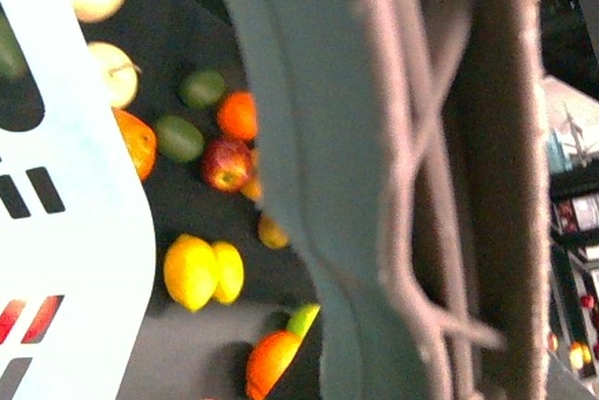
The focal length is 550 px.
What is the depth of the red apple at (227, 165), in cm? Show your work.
True size ≈ 7.3 cm
Edges: (227, 138), (227, 191)
Size in pixels = 191 − 138 = 53 px
Distance = focal length × true size ÷ size in pixels = 550 × 7.3 ÷ 53 = 75.8 cm
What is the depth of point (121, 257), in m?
0.234
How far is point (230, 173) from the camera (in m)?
0.740
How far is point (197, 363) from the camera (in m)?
0.660
